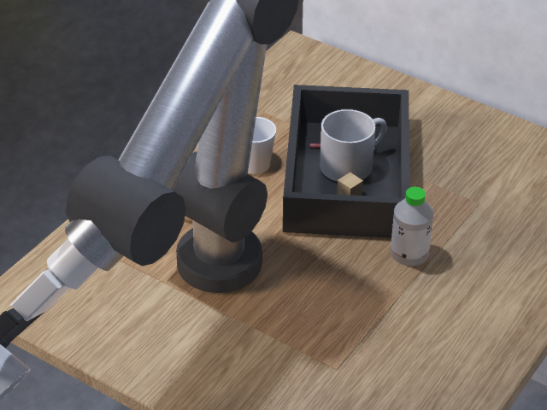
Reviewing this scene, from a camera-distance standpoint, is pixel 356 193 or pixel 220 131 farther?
pixel 356 193

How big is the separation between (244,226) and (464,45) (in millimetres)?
682

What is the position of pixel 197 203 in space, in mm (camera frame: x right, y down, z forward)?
(-113, -2, 1983)

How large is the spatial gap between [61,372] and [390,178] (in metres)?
0.969

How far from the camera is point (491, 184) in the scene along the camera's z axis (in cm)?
226.9

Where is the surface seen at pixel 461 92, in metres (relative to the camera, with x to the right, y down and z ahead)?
(0.354, -0.211, 2.534)

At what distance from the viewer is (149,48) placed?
12.388 feet

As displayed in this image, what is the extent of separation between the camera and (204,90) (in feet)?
5.707

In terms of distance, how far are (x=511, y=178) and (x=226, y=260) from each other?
1.767 feet

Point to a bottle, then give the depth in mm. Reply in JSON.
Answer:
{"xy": [412, 228], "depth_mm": 2065}

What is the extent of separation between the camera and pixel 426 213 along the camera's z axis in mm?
2064

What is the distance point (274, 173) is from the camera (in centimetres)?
228.4

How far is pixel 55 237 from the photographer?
2.163m

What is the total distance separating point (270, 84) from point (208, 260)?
0.523 meters

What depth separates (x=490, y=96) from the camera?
8.204 ft

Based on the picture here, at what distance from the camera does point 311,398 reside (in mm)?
1915

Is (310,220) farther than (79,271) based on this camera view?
Yes

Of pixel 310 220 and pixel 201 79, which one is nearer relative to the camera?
pixel 201 79
